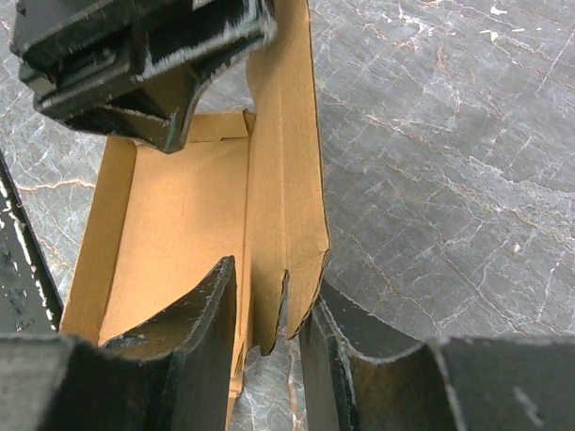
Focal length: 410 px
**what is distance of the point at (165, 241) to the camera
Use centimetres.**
23.6 centimetres

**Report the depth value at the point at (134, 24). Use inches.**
5.6 inches

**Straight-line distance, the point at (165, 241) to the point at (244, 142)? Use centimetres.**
8.0 centimetres

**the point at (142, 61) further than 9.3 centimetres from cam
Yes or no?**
yes

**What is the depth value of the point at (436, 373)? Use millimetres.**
35 millimetres

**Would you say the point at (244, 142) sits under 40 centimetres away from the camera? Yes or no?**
yes

